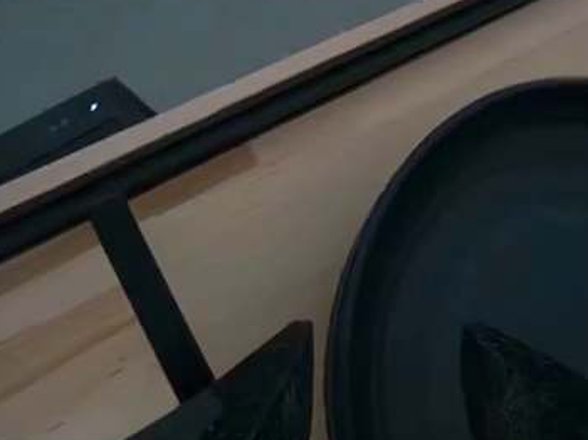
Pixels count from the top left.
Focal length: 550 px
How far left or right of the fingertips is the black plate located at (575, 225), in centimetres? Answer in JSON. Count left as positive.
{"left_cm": -7.0}
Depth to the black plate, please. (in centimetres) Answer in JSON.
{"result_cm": 19.2}
